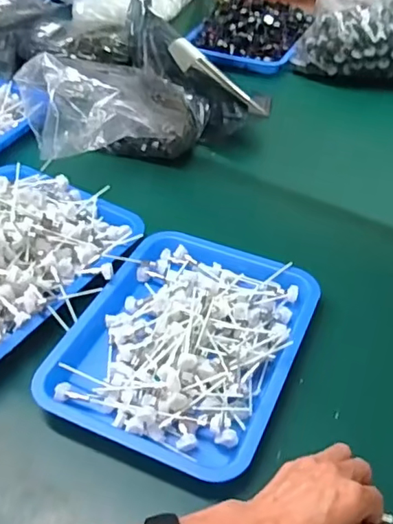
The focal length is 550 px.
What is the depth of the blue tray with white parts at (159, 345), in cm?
58.1
